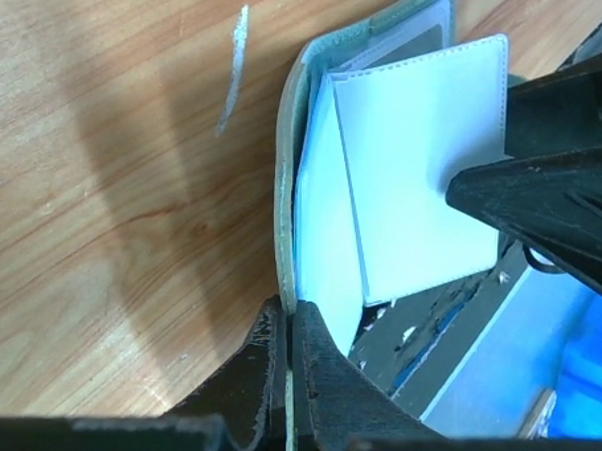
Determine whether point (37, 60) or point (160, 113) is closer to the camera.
point (37, 60)
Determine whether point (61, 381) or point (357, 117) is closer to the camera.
point (61, 381)
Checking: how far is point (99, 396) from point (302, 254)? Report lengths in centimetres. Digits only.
6.8
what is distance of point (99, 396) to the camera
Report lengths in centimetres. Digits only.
15.4
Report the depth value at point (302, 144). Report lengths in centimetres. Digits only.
16.0
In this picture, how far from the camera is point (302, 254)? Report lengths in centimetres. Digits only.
15.2
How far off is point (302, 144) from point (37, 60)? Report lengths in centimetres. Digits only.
7.1
